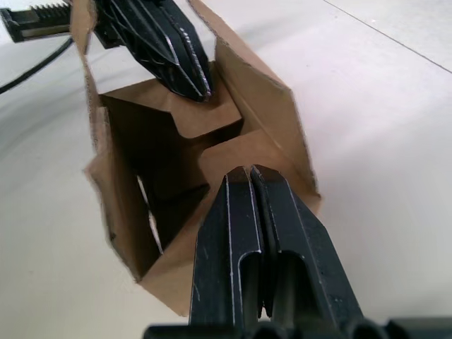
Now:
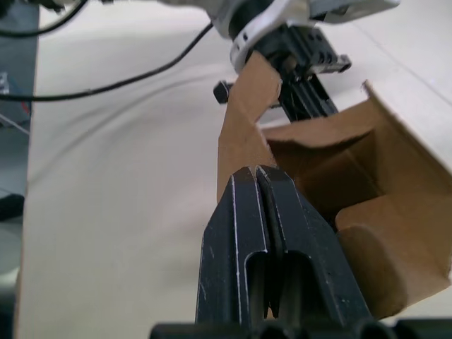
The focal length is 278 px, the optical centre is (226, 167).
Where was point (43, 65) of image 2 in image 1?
out of view
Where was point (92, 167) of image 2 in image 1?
[27, 162]
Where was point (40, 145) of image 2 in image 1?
out of view
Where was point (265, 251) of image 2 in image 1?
on the gripper
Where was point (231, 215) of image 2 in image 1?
on the gripper
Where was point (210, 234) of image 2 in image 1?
on the gripper
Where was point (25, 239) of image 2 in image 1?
out of view
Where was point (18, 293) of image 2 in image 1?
out of view
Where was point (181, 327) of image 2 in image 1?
on the gripper
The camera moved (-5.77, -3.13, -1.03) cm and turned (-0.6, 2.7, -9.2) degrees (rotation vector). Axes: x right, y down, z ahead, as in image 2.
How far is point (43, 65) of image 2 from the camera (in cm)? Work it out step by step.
In image 1: out of view, so can't triangulate
Depth ≈ 28.2 cm
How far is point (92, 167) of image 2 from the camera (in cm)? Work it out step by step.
In image 1: (27, 162)
Lens distortion: small
Without the rotation = (27, 162) rotated by (0.6, -2.7, 9.2) degrees = (10, 125)
Parallax in x = 10 − 92 = -82 px
Pixels from centre = 10 − 226 = -216 px
Depth = (focal length × move right − pixels from centre × move ahead) / parallax = (278 × (-5.77) − (-216) × (-1.03)) / (-82) = (-1604.06 − 222.48) / (-82) = -1826.54 / (-82) = 22.3 cm
